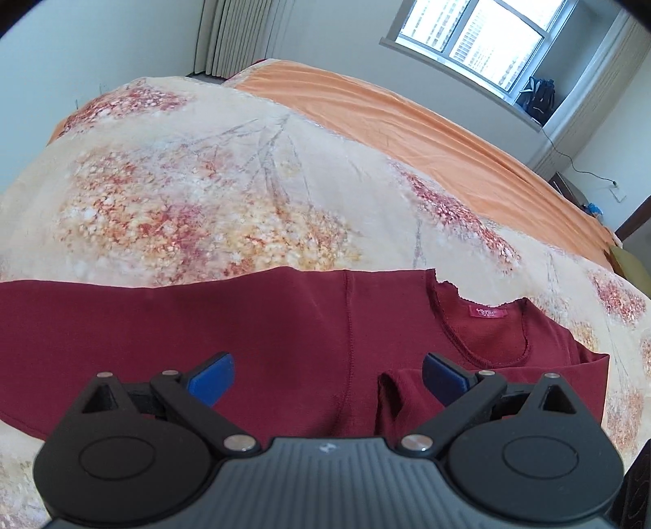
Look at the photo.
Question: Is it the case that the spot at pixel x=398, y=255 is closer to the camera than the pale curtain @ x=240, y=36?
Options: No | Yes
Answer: Yes

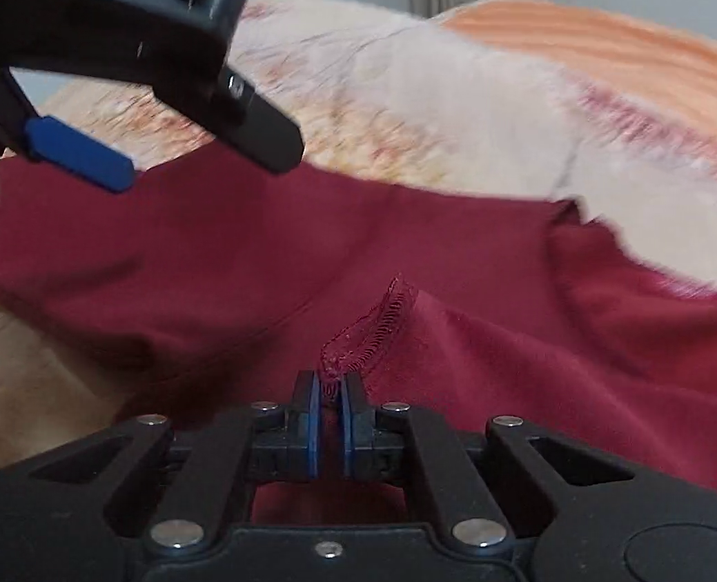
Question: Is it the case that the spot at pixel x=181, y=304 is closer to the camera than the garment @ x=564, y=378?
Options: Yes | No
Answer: No

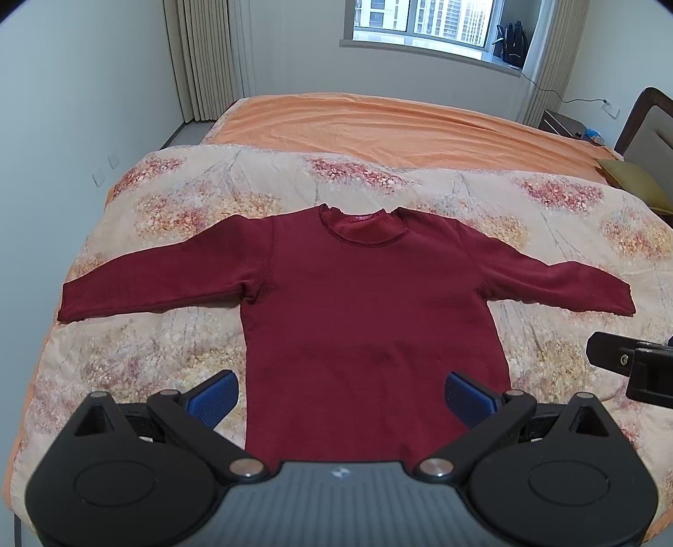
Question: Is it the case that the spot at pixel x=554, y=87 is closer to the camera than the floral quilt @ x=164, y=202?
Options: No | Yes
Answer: No

